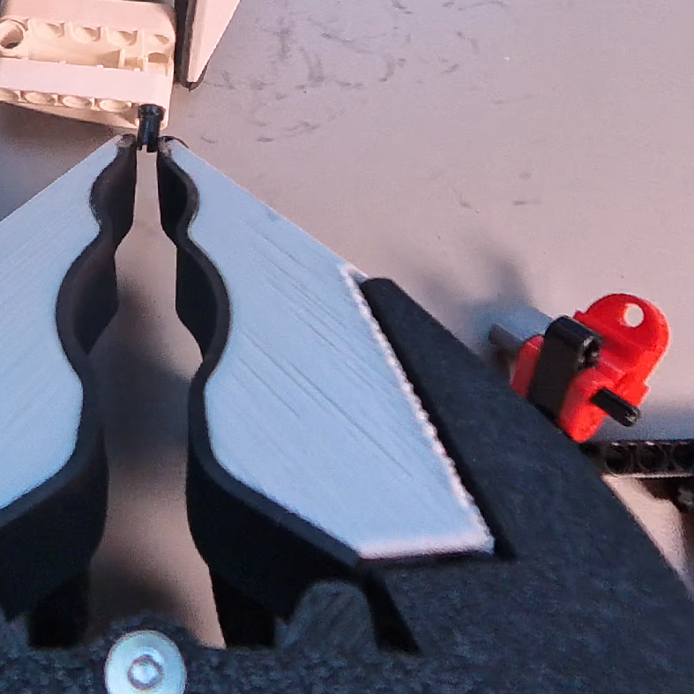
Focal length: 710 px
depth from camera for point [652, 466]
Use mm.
180
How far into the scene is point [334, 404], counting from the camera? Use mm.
83
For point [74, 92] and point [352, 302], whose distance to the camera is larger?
point [74, 92]
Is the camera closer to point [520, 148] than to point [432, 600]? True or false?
False
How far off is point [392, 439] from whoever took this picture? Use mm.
81
